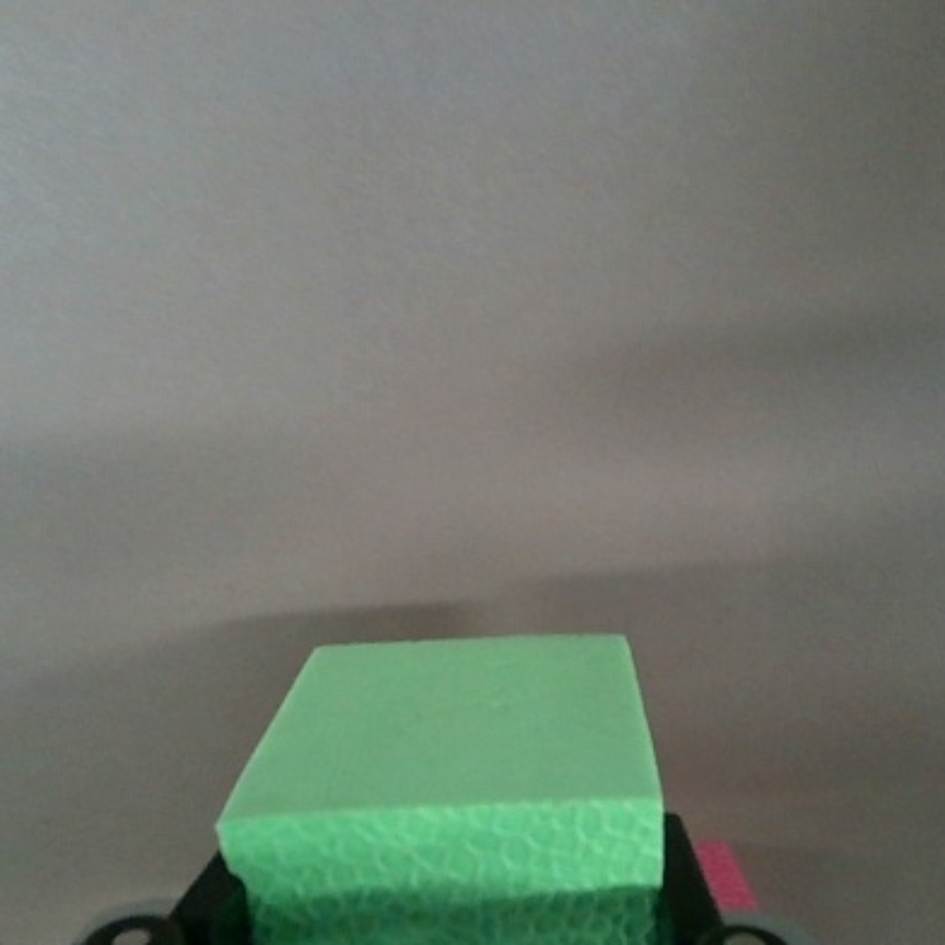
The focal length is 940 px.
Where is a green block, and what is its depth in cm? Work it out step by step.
Location: (437, 830)
Opposite edges: (232, 866), (659, 866)
Apparent size = 659 - 232 = 427 px
Physical size ~ 6.0 cm
Depth = focal length * physical size / apparent size = 940 * 6.0 / 427 = 13.2 cm
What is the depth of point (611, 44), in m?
0.21
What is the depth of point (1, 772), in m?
0.25
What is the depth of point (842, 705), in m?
0.27
